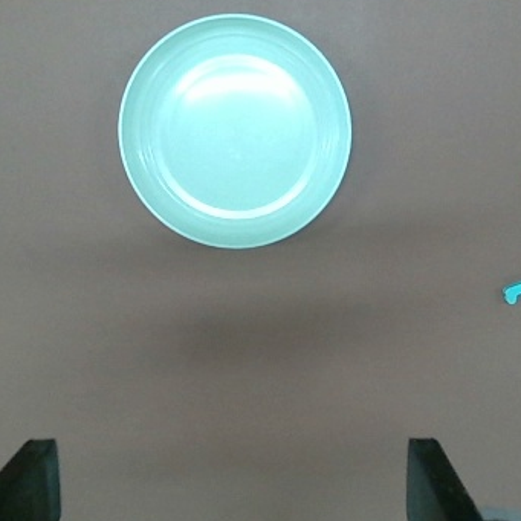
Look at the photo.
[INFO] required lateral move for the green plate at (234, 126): left
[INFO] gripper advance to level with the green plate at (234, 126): 14.5 inches
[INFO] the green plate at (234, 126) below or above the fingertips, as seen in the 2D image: above
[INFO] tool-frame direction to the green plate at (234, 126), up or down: up
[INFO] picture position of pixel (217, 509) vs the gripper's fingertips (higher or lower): lower
